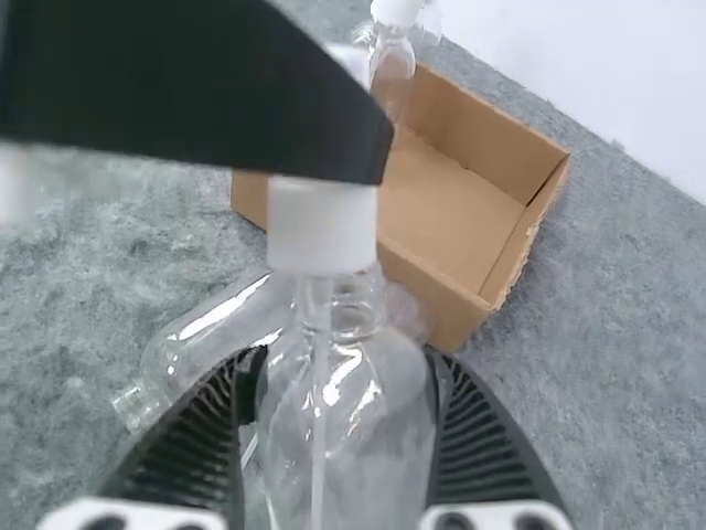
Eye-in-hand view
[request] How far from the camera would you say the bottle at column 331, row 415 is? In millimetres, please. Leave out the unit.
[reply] 118
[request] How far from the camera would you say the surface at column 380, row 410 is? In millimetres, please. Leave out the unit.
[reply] 119
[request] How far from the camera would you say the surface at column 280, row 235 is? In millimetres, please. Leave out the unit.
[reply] 107
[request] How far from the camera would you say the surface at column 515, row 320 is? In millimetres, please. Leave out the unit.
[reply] 347
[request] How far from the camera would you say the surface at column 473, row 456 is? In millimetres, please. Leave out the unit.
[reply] 93
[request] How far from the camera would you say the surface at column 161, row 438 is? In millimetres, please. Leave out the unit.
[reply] 94
